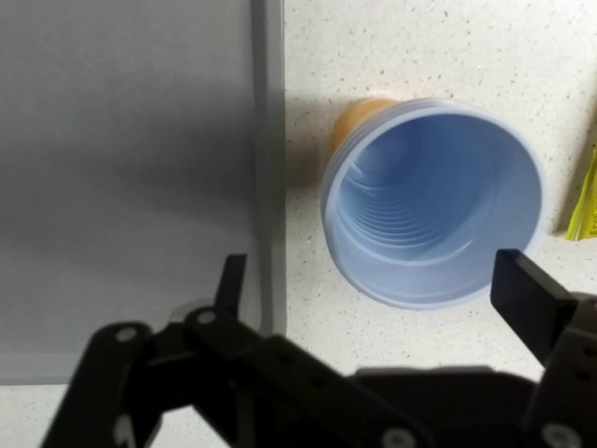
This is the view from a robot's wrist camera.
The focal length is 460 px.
* **dist the point at (99, 189) to the grey tray at (69, 186):** 2.1 cm
* **measured depth of the point at (388, 66):** 29.6 cm
* **measured depth of the grey tray at (69, 186):** 31.9 cm
* **lens-to-point at (159, 223) distance:** 33.2 cm
* **the point at (158, 254) distance from viewpoint:** 34.3 cm
